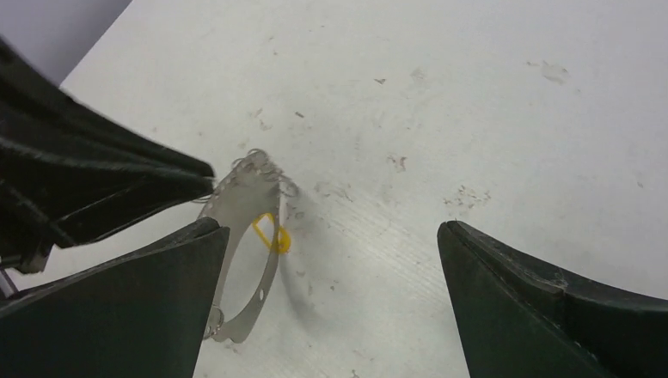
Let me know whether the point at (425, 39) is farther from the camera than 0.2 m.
yes
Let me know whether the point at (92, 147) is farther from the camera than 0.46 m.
no
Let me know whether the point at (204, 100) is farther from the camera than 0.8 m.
no
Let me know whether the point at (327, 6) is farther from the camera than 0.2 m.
yes
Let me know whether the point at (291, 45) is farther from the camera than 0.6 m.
no
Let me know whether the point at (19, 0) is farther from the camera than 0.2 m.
yes
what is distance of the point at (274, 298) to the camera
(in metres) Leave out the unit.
0.337
